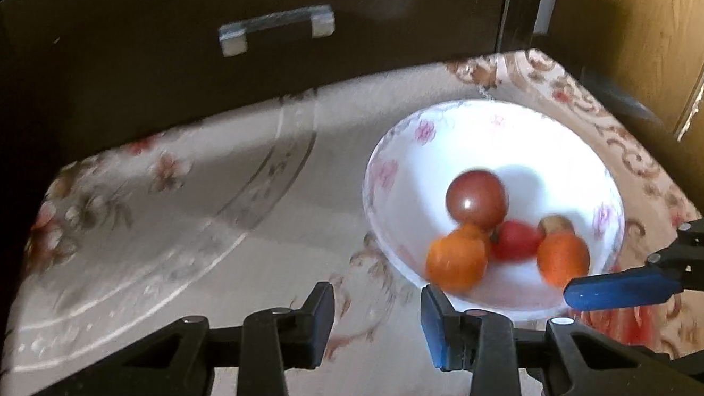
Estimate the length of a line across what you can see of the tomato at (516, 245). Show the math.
Physical span ≈ 2.6 cm
Edge pixels: (516, 220), (516, 262)
Span in pixels = 262 − 220 = 42 px
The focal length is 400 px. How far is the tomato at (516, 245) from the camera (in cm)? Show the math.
Depth = focal length × physical span / span in pixels = 400 × 2.6 / 42 = 24.8 cm
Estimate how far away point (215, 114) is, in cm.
32.9
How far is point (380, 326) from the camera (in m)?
0.23
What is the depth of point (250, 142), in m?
0.32
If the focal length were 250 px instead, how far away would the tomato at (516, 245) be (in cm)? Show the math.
Depth = focal length × physical span / span in pixels = 250 × 2.6 / 42 = 15.5 cm
